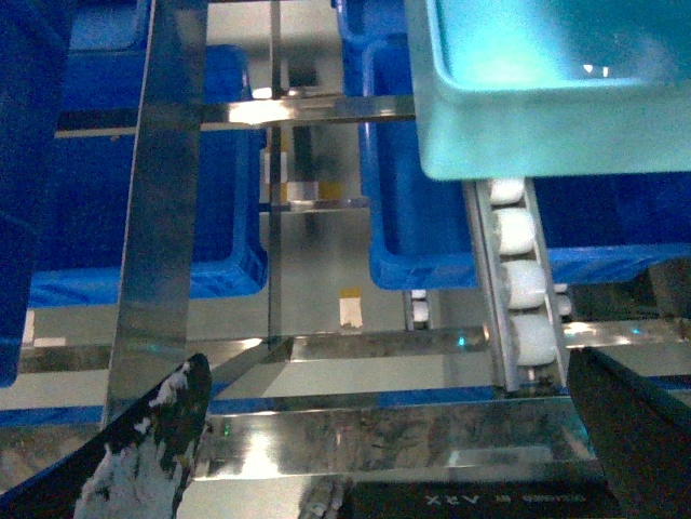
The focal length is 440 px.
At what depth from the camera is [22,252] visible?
0.860ft

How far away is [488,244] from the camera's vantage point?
0.279 metres

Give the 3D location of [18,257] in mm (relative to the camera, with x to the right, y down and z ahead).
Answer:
(-198, -6, 258)

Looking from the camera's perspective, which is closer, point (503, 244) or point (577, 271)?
point (503, 244)

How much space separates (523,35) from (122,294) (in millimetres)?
338

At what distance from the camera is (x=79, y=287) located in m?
0.556

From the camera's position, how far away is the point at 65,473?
6.5 centimetres

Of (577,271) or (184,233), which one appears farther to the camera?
(577,271)

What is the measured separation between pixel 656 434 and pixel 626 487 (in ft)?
0.053

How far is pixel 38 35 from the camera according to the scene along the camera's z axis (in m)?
0.296

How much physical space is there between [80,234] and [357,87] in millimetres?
478

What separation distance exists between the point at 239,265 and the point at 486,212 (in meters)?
0.320

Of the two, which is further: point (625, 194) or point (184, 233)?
point (625, 194)

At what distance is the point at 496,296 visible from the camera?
268 mm

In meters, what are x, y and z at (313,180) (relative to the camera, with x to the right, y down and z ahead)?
(-0.083, -0.192, 0.945)

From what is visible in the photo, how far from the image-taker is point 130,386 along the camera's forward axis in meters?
0.217

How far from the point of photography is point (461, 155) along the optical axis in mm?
244
